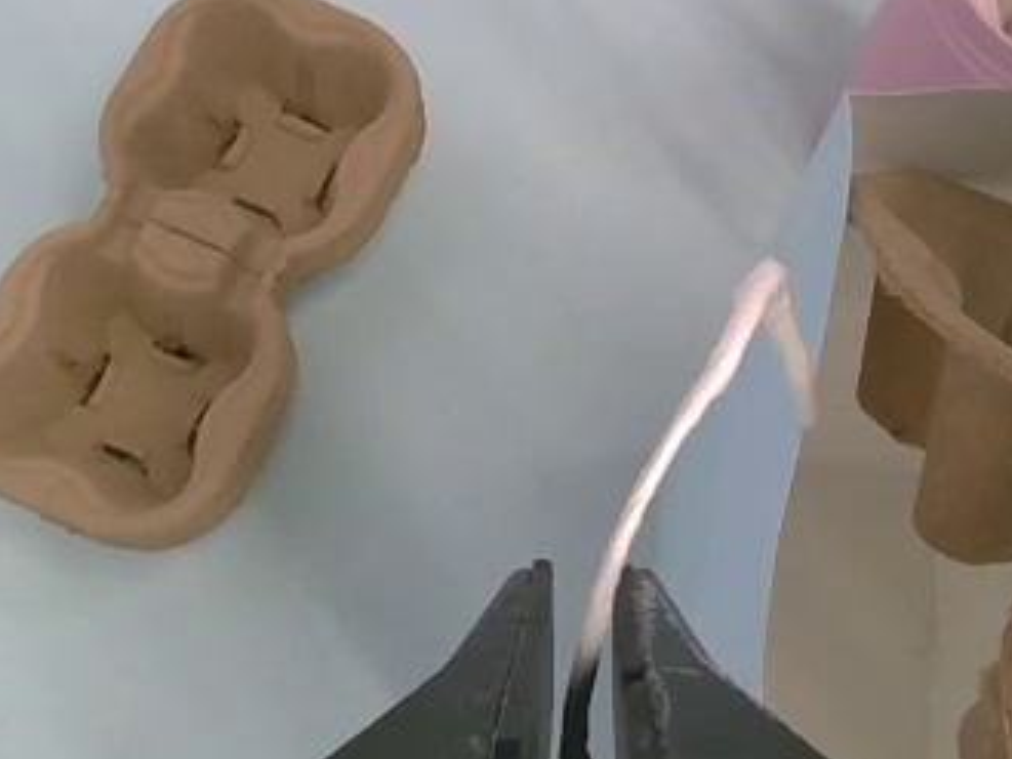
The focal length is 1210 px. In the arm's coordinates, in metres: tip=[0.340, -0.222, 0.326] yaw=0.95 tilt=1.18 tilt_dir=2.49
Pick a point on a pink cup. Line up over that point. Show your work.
Pink cup: pixel (933, 41)
Spot straight below the gripper: (542, 738)
Error right in the image: about 0.125 m
Error up in the image: about 0.212 m
Image right, in the arm's axes = (cos(yaw), sin(yaw)) = (cos(0.95), sin(0.95)) = (0.582, 0.813)
Image up, in the arm's axes = (-sin(yaw), cos(yaw)) = (-0.813, 0.582)
Move = error right * image right + error up * image up = 0.125 * (0.582, 0.813) + 0.212 * (-0.813, 0.582) = (-0.100, 0.225) m
New position = tip + move = (0.340, -0.222) + (-0.100, 0.225) = (0.240, 0.003) m
Length of the move = sqrt((-0.100)^2 + 0.225^2) = 0.246 m
Lined up to begin with (within 0.02 m)? 0.246 >= 0.02, so no
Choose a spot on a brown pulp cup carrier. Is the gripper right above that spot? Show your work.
Brown pulp cup carrier: pixel (121, 379)
Spot straight below the gripper: (542, 738)
Error right in the image: about -0.158 m
Error up in the image: about 0.130 m
Image right, in the arm's axes = (cos(yaw), sin(yaw)) = (cos(0.95), sin(0.95)) = (0.582, 0.813)
Image up, in the arm's axes = (-sin(yaw), cos(yaw)) = (-0.813, 0.582)
Move = error right * image right + error up * image up = -0.158 * (0.582, 0.813) + 0.130 * (-0.813, 0.582) = (-0.198, -0.053) m
New position = tip + move = (0.340, -0.222) + (-0.198, -0.053) = (0.142, -0.275) m
Length of the move = sqrt((-0.198)^2 + (-0.053)^2) = 0.205 m
Lined up (within 0.02 m)? 0.205 >= 0.02, so no
